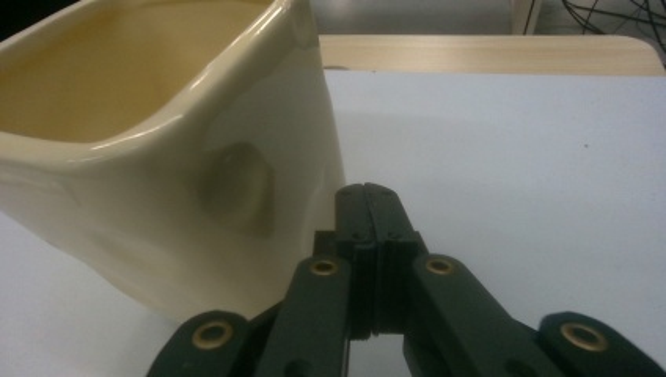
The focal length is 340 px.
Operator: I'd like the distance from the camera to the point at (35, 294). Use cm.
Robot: Approximately 17.7 centimetres
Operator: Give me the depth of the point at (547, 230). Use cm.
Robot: Approximately 15.4 centimetres
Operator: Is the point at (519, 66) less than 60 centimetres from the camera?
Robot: Yes
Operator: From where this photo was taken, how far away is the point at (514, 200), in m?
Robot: Approximately 0.168 metres
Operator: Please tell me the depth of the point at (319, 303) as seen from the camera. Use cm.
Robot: Approximately 6.0 centimetres
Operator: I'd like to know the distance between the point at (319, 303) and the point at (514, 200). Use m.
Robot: Approximately 0.142 metres
